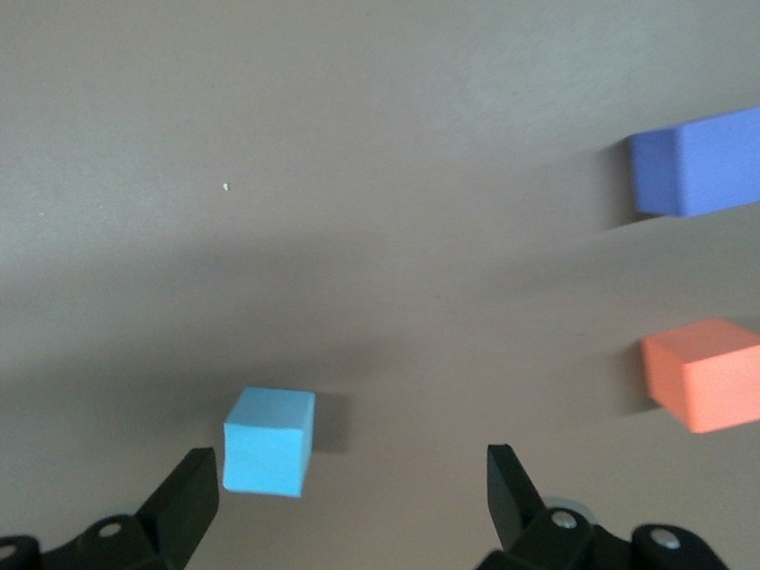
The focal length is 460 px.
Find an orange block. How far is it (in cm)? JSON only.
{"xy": [703, 365], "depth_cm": 33.6}
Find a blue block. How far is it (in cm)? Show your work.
Location: (270, 422)
Edge pixels: (263, 493), (272, 389)
Apparent size = sqrt((272 - 263)^2 + (493 - 389)^2) = 104 px
Real size: about 8.3 cm
Distance from the camera = focal length * real size / apparent size = 460 * 8.3 / 104 = 36.7 cm
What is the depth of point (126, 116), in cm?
34.3
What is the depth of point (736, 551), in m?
0.443
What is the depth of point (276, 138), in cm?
35.0
